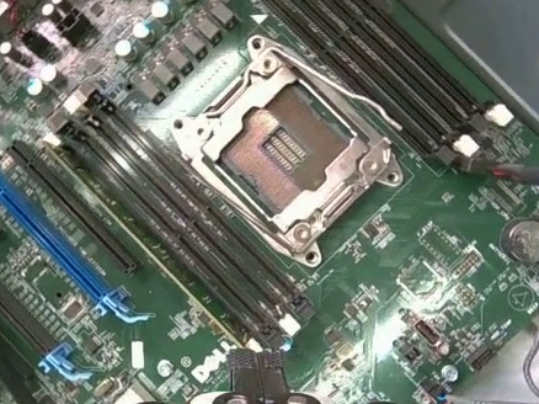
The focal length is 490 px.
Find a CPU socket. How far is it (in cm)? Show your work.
Pixel: (282, 145)
Edge pixels: (228, 88), (347, 208)
Size in the image = √((347 − 228)² + (208 − 88)²) = 169 px
True size ≈ 8.3 cm
Distance = focal length × true size / size in the image = 490 × 8.3 / 169 = 24.1 cm
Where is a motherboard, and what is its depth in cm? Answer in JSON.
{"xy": [219, 170], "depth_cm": 23.9}
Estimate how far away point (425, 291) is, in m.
0.24
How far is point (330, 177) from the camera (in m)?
0.23
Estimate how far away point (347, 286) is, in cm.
24.1
